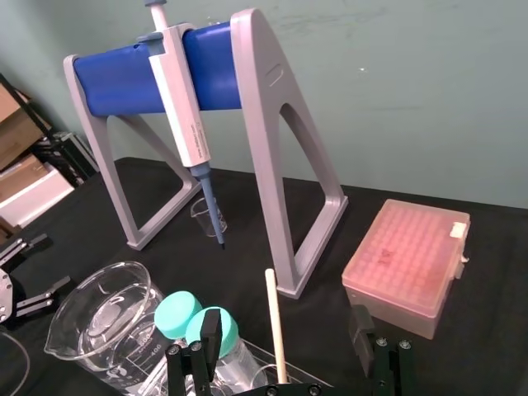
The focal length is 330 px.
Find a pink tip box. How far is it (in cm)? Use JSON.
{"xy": [402, 268], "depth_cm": 29.4}
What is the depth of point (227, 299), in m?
0.394
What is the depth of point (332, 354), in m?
0.307
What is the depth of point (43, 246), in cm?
40.2
